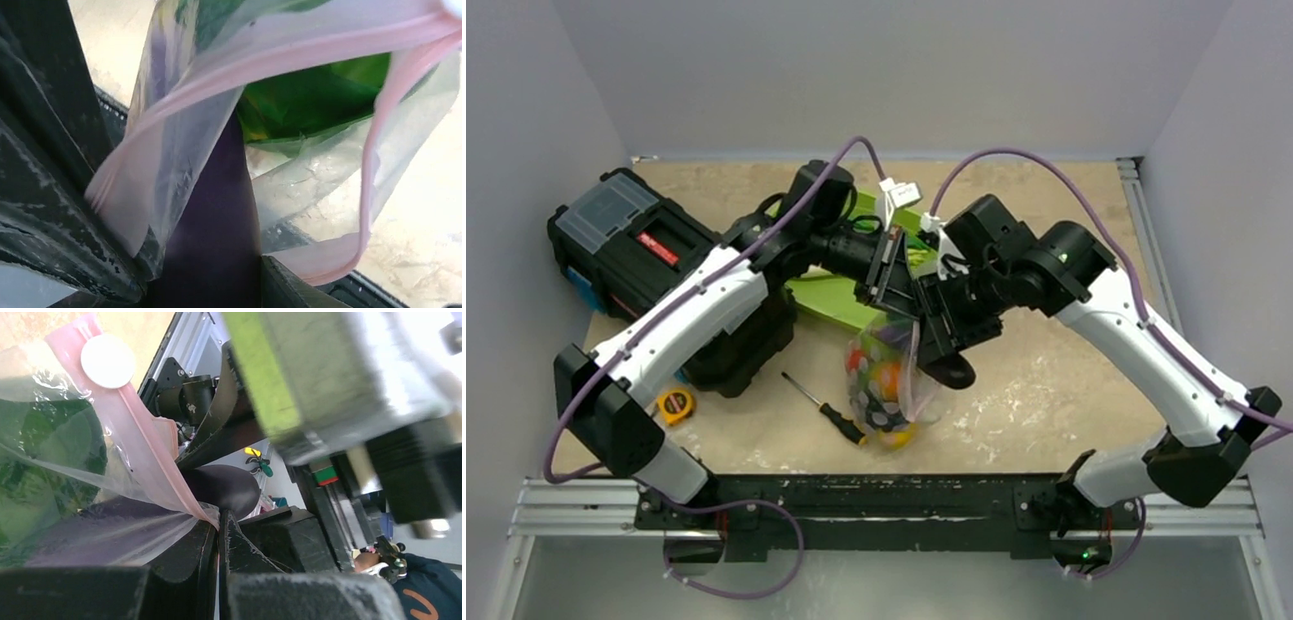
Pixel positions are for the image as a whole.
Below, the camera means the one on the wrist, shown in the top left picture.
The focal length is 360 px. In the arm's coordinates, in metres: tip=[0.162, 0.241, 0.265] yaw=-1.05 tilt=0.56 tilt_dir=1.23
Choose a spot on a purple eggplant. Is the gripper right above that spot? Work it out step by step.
Purple eggplant: pixel (208, 219)
Spot straight below the gripper: (202, 262)
Gap right in the image ≈ 0.013 m
Gap up in the image ≈ 0.032 m
Image right, in the arm's axes = (cos(yaw), sin(yaw)) = (cos(-1.05), sin(-1.05)) = (0.498, -0.867)
Image up, in the arm's axes = (-sin(yaw), cos(yaw)) = (0.867, 0.498)
Move = gap right · image right + gap up · image up = 0.013 · (0.498, -0.867) + 0.032 · (0.867, 0.498) = (0.034, 0.005) m
Target = tip + move = (0.162, 0.241) + (0.034, 0.005) = (0.196, 0.246) m
Length of the move = √(0.034² + 0.005²) = 0.034 m
Lined up (within 0.02 m)? 0.034 ≥ 0.02, so no
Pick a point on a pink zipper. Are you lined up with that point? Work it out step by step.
Pink zipper: pixel (283, 43)
Spot straight below the gripper: (202, 262)
Gap right in the image ≈ 0.037 m
Gap up in the image ≈ 0.081 m
Image right, in the arm's axes = (cos(yaw), sin(yaw)) = (cos(-1.05), sin(-1.05)) = (0.498, -0.867)
Image up, in the arm's axes = (-sin(yaw), cos(yaw)) = (0.867, 0.498)
Move = gap right · image right + gap up · image up = 0.037 · (0.498, -0.867) + 0.081 · (0.867, 0.498) = (0.089, 0.008) m
Target = tip + move = (0.162, 0.241) + (0.089, 0.008) = (0.251, 0.249) m
Length of the move = √(0.089² + 0.008²) = 0.089 m
Lined up (within 0.02 m)? 0.089 ≥ 0.02, so no
